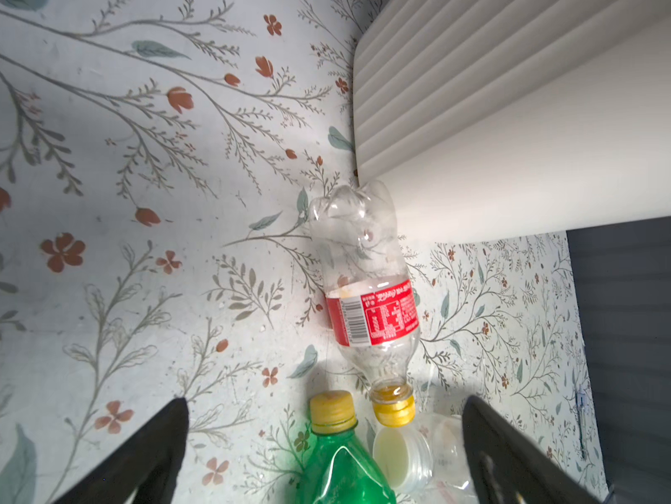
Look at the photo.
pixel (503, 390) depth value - 376 millimeters.
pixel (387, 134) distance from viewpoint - 218 millimeters.
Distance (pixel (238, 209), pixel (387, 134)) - 123 millimeters.
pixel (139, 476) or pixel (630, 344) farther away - Pixel (630, 344).
